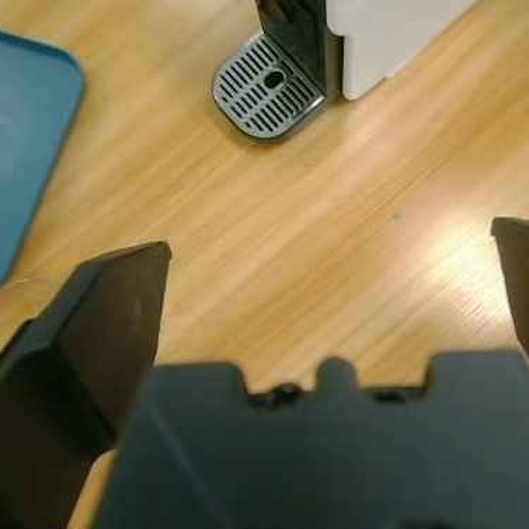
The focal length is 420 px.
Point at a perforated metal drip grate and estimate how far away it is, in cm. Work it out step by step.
Pixel: (261, 89)
Edge pixels: (230, 58), (295, 126)
Size in the image = √((295 − 230)² + (126 − 58)²) = 94 px
Real size ≈ 8.4 cm
Depth = focal length × real size / size in the image = 420 × 8.4 / 94 = 37.5 cm
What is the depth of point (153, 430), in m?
0.050
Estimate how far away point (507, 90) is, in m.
0.387
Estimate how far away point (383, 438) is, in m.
0.048
